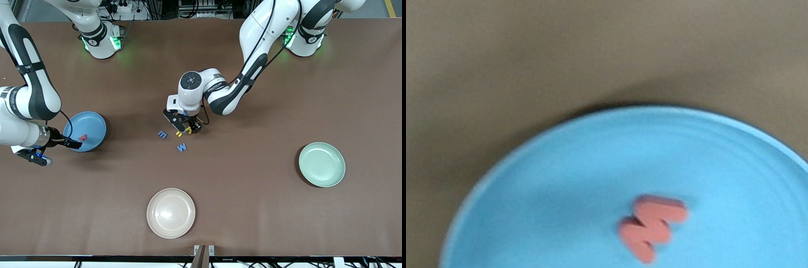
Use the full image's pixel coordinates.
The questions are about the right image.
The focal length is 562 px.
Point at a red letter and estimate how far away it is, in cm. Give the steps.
Location: (651, 228)
Edges: (630, 250), (668, 199)
Apparent size = sqrt((668 - 630)^2 + (250 - 199)^2) = 64 px
True size ≈ 3.2 cm
Depth = focal length * true size / apparent size = 562 * 3.2 / 64 = 28.1 cm
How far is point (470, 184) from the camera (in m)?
0.274
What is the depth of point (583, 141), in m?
0.259
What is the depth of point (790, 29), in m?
0.248
